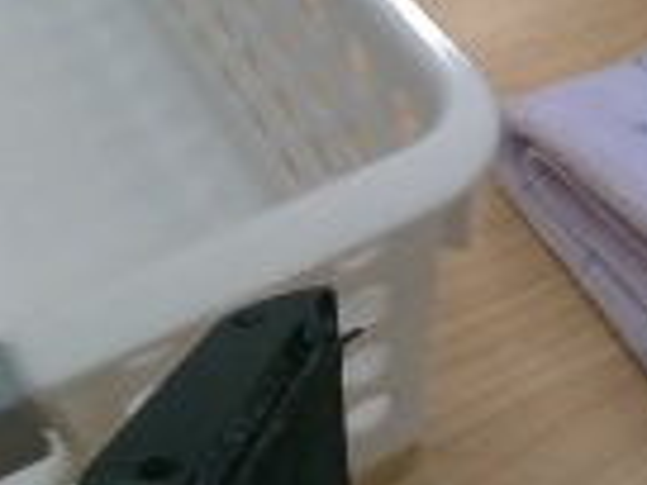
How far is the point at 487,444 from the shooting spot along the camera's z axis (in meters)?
0.194

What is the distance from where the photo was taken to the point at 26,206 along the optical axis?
0.244m

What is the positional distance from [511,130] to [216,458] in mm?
164

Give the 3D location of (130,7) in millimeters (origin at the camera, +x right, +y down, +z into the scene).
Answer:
(-48, -61, 287)

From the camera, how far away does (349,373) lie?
0.163 meters

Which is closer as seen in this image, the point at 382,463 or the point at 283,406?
the point at 283,406

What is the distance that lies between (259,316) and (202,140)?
161 mm

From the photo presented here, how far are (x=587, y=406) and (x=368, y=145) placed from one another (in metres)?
0.070

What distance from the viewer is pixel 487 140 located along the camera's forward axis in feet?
0.428

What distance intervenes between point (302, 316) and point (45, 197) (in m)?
0.162

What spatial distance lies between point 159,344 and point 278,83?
10.0 centimetres

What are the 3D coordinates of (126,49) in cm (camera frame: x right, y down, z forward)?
(-4.7, -4.8, 27.7)

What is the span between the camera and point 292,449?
85 millimetres

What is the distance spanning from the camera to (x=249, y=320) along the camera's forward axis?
0.322 feet

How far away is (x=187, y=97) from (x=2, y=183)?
4.6 cm

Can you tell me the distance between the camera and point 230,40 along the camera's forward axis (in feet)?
0.724

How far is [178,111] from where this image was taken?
0.855 ft

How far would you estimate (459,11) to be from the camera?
0.934ft

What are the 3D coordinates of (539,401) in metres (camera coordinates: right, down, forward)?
(0.043, 0.032, 0.200)
